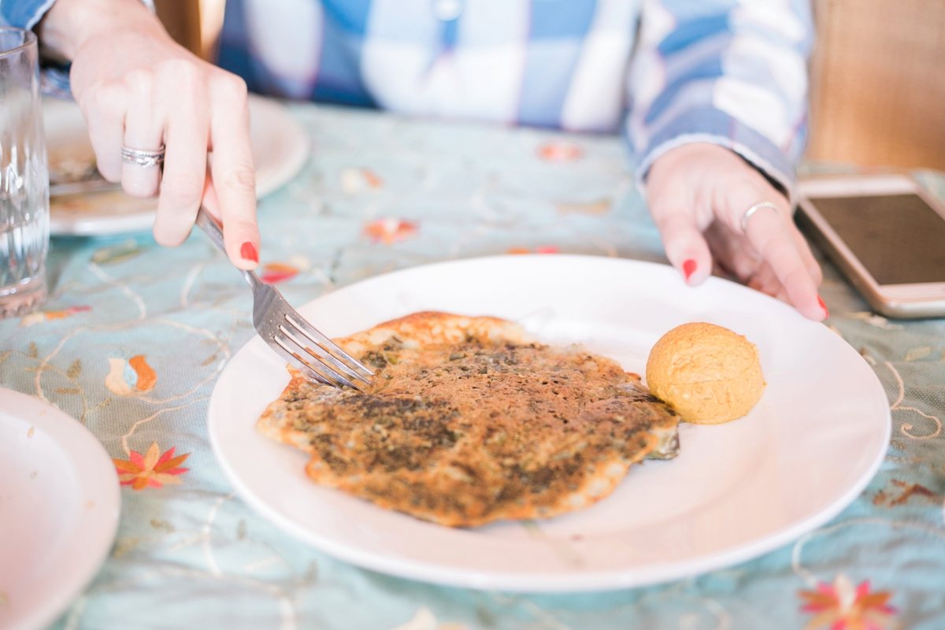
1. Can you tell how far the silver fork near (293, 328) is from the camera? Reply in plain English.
About 53.4 cm from the camera.
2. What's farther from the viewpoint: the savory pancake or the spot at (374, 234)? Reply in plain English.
The more distant is the spot at (374, 234).
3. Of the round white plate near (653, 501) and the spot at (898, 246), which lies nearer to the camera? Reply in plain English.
The round white plate near (653, 501) is closer to the camera.
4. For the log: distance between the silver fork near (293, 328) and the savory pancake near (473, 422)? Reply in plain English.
Somewhere around 9.6 cm.
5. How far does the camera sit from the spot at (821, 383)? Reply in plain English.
It's 51.8 cm away.
